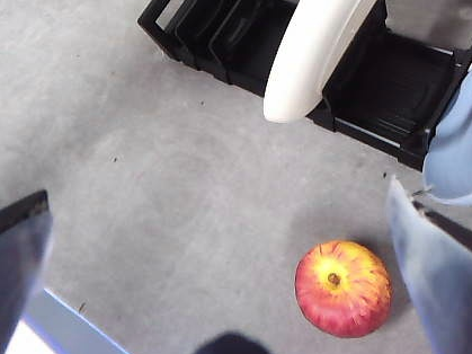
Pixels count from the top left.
Input: What does the apple measure across in millimetres?
Output: About 71 millimetres.
